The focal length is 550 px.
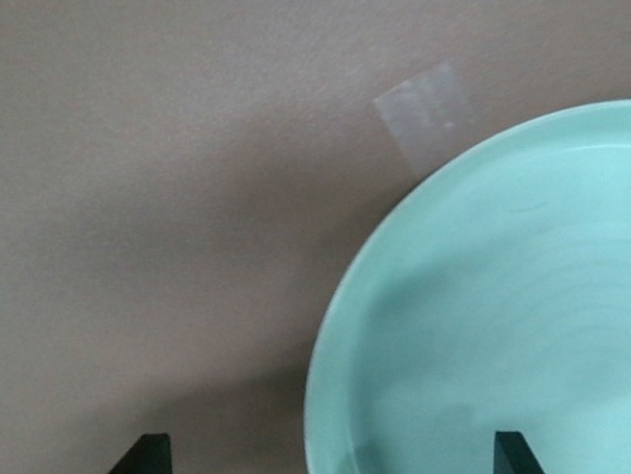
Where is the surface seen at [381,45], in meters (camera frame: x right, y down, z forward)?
(0.018, -0.053, 0.149)

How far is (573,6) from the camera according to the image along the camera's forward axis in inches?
5.70

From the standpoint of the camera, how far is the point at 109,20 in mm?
151

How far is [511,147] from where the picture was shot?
0.148 metres

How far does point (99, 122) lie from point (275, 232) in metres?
0.057

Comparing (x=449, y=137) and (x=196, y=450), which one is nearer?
(x=449, y=137)

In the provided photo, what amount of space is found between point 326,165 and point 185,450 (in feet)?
0.324

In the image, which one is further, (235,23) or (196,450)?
(196,450)

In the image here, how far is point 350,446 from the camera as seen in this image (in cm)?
16.6

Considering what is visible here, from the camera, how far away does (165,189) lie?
0.522ft

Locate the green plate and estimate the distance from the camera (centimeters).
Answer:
[589, 333], 15.9 centimeters

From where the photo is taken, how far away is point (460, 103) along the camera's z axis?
0.151 metres

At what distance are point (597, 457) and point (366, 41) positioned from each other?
14.7 centimetres

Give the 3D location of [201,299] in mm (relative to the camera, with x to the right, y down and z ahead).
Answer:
(-33, 18, 165)

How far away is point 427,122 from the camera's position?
15.2cm

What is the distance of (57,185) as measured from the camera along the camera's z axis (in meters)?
0.160

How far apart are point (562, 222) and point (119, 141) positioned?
0.420ft
